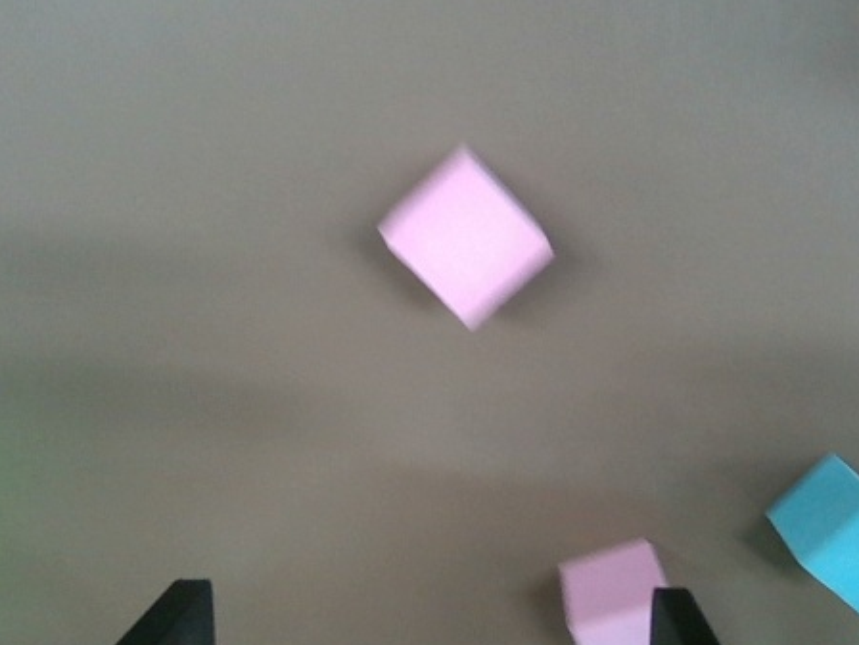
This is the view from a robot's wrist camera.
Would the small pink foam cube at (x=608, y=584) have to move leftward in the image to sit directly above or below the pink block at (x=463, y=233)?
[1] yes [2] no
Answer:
[1] yes
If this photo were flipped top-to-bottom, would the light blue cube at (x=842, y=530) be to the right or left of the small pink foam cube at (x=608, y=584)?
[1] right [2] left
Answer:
[1] right
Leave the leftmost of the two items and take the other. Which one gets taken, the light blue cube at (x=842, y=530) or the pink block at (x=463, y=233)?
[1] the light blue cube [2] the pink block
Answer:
[1] the light blue cube
